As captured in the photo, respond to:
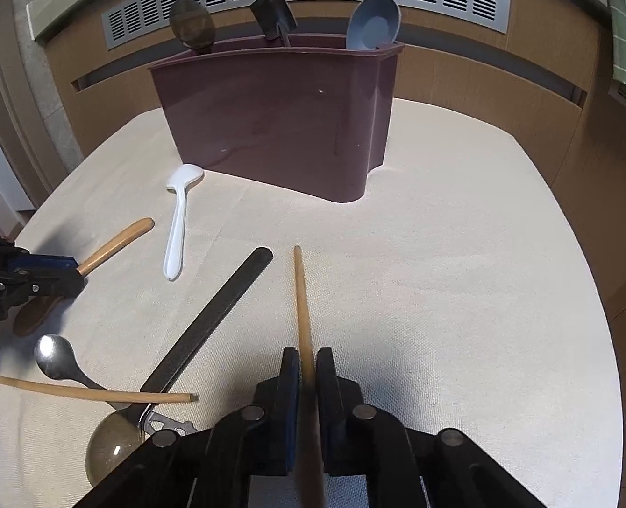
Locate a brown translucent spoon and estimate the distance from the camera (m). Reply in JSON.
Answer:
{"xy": [115, 447], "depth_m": 0.088}

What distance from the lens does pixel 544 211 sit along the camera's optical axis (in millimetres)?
196

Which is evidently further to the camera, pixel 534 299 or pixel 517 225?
pixel 517 225

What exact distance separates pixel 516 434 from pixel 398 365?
0.073 m

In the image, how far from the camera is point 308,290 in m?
0.149

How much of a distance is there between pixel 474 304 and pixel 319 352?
0.091m

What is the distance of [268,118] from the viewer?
16.8 cm

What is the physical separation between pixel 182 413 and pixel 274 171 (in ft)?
0.539

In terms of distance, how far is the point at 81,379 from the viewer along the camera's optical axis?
0.111 metres

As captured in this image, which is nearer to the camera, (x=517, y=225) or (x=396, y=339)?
(x=396, y=339)

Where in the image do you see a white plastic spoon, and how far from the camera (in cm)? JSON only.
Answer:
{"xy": [178, 228], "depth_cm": 18.5}

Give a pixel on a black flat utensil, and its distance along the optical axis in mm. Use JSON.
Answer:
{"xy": [210, 326], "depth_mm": 133}

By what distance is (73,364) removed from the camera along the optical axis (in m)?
0.116

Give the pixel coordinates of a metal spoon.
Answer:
[56, 351]

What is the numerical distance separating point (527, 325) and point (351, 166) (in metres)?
0.144

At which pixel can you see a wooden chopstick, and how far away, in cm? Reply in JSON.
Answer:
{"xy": [302, 302], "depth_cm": 14.3}

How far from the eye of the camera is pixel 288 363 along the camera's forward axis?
105 millimetres

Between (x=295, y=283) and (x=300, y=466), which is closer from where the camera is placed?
(x=300, y=466)

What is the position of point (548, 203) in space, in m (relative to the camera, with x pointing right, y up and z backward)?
(0.223, 0.056, -0.204)

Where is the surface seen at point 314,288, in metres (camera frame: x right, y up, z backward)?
(0.001, -0.018, -0.149)

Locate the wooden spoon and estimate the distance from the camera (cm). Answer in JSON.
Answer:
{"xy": [122, 242], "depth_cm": 17.6}

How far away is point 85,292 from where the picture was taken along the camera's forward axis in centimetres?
15.1

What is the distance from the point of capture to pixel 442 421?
0.329 feet
